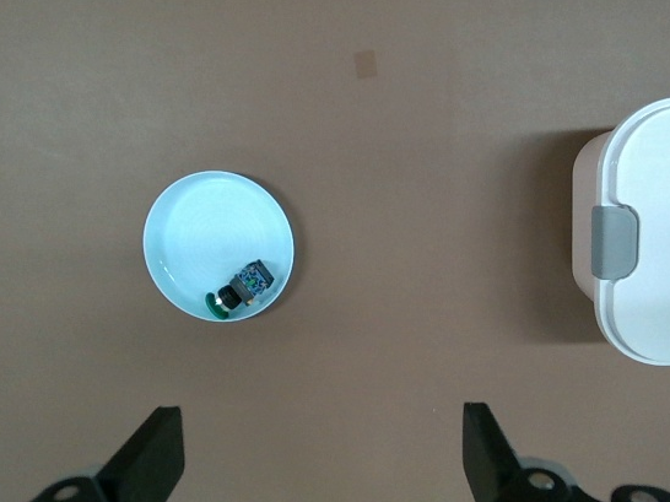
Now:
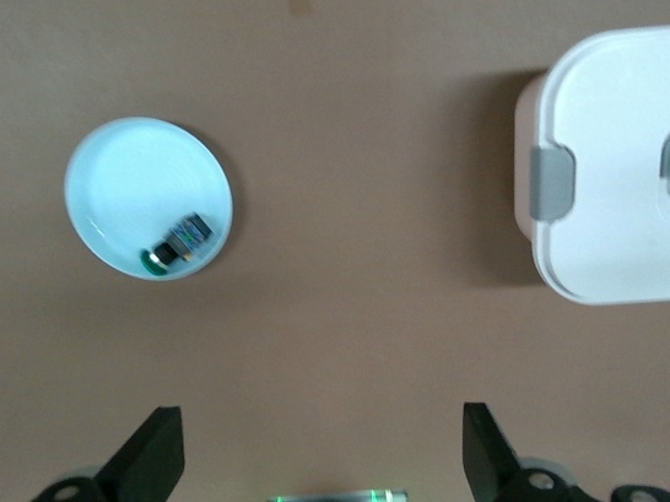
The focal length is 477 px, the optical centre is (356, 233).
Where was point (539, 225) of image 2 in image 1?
[601, 282]
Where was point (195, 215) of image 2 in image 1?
[259, 261]
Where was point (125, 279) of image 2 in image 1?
[190, 320]
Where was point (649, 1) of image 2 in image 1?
out of view
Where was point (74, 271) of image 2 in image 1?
[143, 311]
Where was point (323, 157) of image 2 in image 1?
[383, 210]
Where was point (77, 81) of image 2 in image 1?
[161, 137]
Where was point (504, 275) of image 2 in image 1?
[562, 331]
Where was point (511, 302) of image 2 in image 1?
[568, 359]
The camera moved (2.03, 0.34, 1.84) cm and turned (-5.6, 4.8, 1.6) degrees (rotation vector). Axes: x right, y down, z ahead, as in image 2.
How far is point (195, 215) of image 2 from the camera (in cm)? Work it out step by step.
Same point in image 1: (259, 261)
Lens distortion: small
Corrected for the turn = (259, 261) rotated by (5.6, -4.8, -1.6) degrees = (217, 218)
Disparity in x = 217 - 195 = 22 px
Pixels from centre = 217 - 356 = -139 px
Depth = (focal length · move right - pixels from centre · move ahead) / disparity = (477 · 2.03 - (-139) · 1.84) / 22 = (968.31 - (-255.76)) / 22 = 1224.07 / 22 = 55.6 cm
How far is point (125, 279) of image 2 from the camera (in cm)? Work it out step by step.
Same point in image 1: (190, 320)
Lens distortion: small
Corrected for the turn = (190, 320) rotated by (5.6, -4.8, -1.6) degrees = (148, 280)
Disparity in x = 148 - 125 = 23 px
Pixels from centre = 148 - 356 = -208 px
Depth = (focal length · move right - pixels from centre · move ahead) / disparity = (477 · 2.03 - (-208) · 1.84) / 23 = (968.31 - (-382.72)) / 23 = 1351.03 / 23 = 58.7 cm
